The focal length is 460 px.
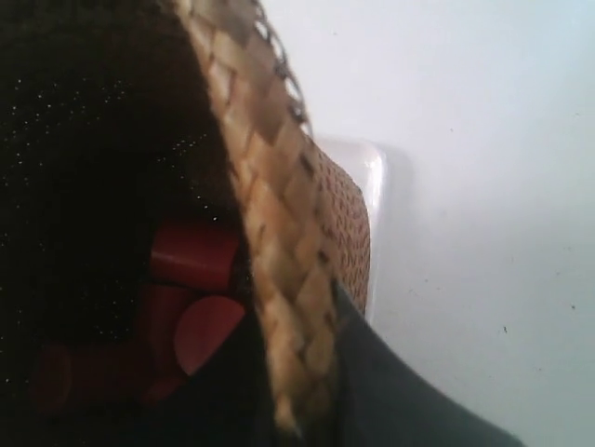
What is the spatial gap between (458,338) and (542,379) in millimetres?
67

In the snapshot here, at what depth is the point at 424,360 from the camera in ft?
1.216

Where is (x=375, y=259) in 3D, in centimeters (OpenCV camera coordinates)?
(7.0, 4.9, 40.4)

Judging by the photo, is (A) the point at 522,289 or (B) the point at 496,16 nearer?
(A) the point at 522,289

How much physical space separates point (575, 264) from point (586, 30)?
0.844 ft

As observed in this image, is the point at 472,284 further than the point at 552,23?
No

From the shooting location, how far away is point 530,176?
42.4 cm

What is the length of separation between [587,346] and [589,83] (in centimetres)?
25.6

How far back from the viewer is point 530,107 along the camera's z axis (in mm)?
451

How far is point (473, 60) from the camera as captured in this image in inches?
18.76

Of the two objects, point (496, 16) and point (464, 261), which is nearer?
point (464, 261)

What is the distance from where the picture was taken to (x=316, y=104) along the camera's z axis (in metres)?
0.466

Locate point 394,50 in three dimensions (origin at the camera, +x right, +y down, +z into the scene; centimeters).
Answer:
(10.4, -16.2, 48.7)

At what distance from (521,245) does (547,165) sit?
0.277ft

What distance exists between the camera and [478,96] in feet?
1.509

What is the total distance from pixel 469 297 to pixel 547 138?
0.574 ft

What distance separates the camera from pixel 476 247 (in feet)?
1.322

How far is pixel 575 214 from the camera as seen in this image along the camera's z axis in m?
0.408

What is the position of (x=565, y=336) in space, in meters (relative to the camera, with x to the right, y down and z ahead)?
(0.216, 0.106, 0.371)

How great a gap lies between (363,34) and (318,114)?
0.362 feet

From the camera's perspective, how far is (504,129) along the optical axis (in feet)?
1.456
